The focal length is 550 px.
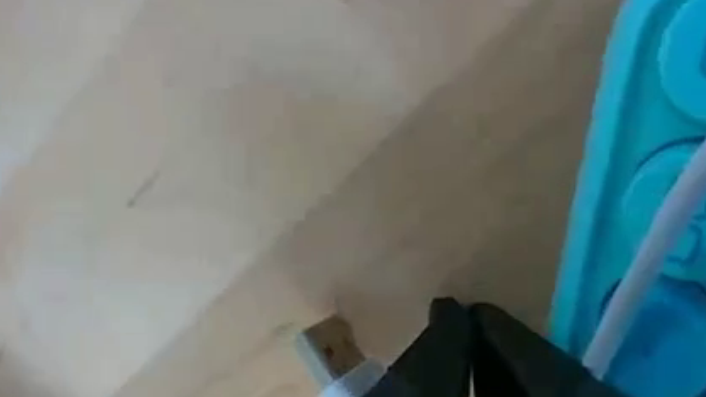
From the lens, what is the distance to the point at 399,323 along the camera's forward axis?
104mm

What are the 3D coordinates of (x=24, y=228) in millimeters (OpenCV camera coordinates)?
(-61, 6, 112)

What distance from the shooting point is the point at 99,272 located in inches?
4.43

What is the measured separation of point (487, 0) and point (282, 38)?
0.031 m

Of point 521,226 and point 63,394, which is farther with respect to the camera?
point 63,394

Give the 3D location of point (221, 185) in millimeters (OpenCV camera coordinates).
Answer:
(-22, -2, 100)

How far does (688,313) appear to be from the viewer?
77 mm

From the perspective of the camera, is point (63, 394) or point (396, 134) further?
point (63, 394)

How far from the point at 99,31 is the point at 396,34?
4.7 cm

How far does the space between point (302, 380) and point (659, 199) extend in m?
0.077

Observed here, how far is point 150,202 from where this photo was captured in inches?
4.10

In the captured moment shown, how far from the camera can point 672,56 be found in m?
0.070

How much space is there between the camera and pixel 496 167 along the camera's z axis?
88mm

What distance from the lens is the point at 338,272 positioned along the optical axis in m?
0.102

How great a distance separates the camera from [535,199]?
0.292 feet

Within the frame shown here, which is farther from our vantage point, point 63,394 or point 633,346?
point 63,394

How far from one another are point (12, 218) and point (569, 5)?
10.5 centimetres
